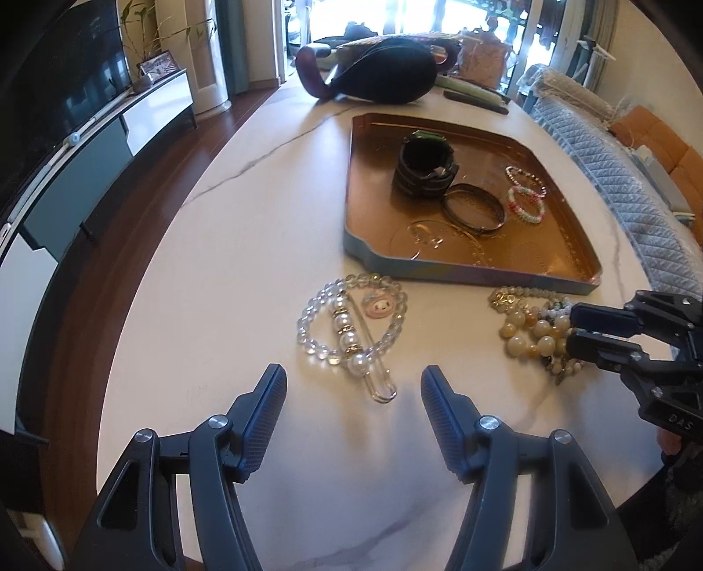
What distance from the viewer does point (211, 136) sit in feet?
3.572

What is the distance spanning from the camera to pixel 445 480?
0.114 m

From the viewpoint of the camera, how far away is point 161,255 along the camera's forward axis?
0.591ft

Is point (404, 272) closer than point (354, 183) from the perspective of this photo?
Yes

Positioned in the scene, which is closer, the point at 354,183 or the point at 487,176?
the point at 354,183

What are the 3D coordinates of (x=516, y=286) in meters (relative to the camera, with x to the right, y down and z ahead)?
(0.123, -0.009, 0.176)

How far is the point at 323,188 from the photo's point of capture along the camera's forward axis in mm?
222

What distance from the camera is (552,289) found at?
17.6cm

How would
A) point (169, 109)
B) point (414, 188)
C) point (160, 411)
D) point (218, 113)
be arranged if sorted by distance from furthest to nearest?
1. point (218, 113)
2. point (169, 109)
3. point (414, 188)
4. point (160, 411)

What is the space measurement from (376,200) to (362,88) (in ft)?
0.811

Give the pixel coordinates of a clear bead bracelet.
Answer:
(352, 323)

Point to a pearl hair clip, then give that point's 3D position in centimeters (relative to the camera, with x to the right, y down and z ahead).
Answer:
(356, 352), at (0.2, 3.0, 14.6)

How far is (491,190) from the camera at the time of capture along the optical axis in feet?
0.784

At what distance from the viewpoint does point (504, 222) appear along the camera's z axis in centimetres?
20.9

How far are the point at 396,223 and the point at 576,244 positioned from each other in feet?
0.664

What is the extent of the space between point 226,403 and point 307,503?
0.070m

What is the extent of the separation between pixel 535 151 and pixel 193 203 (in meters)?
0.495

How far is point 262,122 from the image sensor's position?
30.1cm

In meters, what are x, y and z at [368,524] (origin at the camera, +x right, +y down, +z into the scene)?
(0.008, 0.116, 0.102)
